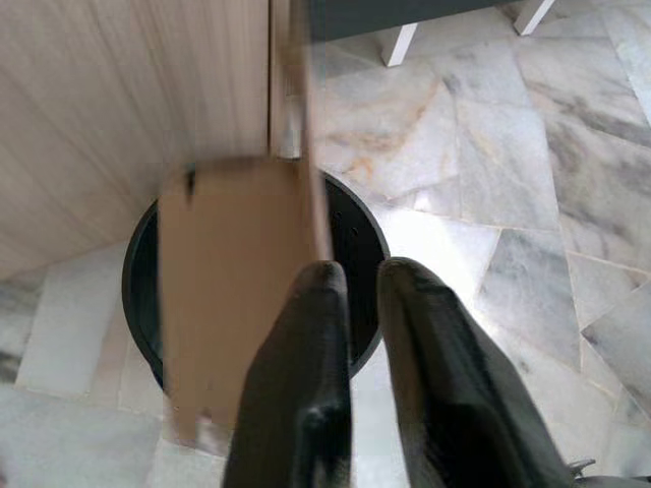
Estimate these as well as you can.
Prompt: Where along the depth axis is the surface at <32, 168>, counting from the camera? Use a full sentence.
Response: The surface at <32, 168> sits 15 in from the camera.

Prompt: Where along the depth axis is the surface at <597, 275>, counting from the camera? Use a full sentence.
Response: The surface at <597, 275> sits 33 in from the camera.

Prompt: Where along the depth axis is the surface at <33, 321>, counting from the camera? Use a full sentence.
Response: The surface at <33, 321> sits 25 in from the camera.

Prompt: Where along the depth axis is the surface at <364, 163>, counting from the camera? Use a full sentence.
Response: The surface at <364, 163> sits 33 in from the camera.

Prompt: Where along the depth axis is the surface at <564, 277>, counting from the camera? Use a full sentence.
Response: The surface at <564, 277> sits 32 in from the camera.

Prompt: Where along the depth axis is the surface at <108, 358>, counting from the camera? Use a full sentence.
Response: The surface at <108, 358> sits 25 in from the camera.

